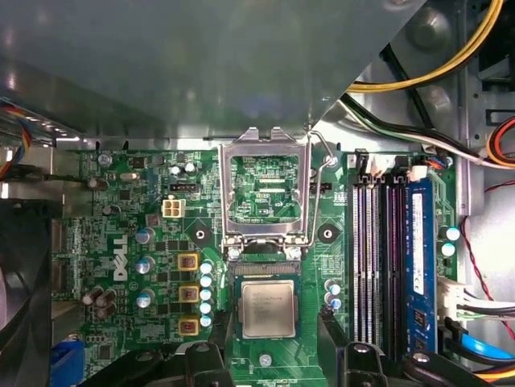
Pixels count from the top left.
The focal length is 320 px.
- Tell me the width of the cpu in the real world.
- Approx. 32 millimetres
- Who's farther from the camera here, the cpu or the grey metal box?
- The cpu
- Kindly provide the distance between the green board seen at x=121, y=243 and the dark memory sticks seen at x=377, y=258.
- Approx. 151 millimetres
